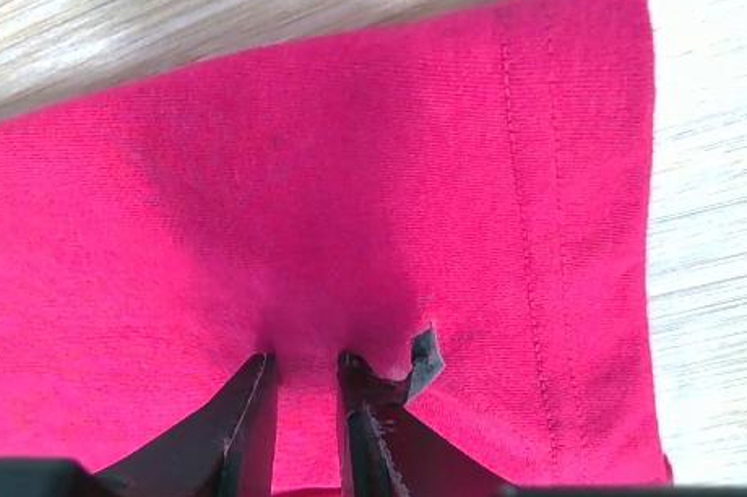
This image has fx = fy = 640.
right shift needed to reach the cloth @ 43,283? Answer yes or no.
no
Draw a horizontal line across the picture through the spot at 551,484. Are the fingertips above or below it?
The fingertips appear above the spot at 551,484 in the picture.
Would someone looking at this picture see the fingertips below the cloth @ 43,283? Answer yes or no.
Yes.
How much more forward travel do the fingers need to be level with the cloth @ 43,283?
1.1 centimetres in the pointing direction.
